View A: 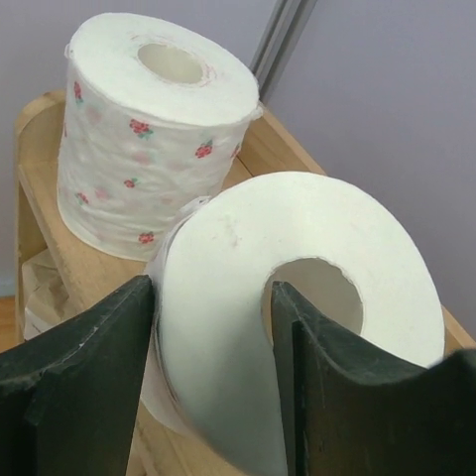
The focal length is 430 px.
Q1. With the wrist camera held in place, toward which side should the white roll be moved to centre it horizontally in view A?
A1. right

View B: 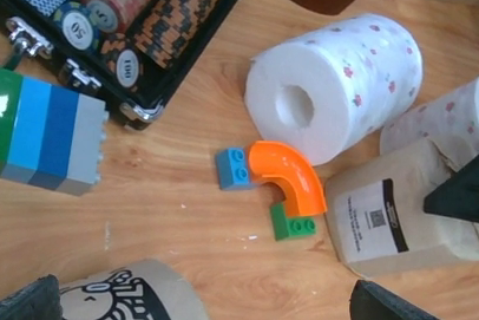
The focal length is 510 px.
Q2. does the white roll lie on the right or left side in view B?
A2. right

